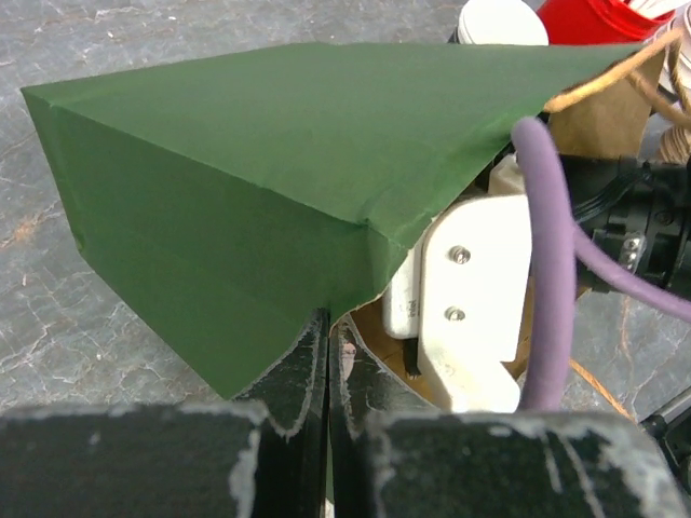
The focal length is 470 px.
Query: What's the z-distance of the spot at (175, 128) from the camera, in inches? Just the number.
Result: 7.0
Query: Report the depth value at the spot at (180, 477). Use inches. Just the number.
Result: 1.2
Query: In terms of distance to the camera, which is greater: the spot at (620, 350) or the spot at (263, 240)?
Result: spot at (620, 350)
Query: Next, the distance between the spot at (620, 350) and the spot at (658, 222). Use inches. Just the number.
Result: 15.1
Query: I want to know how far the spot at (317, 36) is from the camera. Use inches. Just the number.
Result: 19.1
